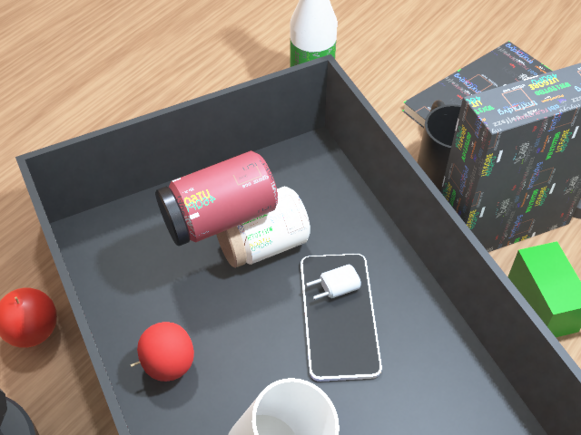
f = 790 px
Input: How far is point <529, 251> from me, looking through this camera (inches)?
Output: 34.8
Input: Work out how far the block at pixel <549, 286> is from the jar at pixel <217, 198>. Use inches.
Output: 14.6
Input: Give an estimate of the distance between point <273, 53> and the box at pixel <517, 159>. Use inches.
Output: 18.9
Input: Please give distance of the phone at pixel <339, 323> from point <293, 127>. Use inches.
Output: 11.8
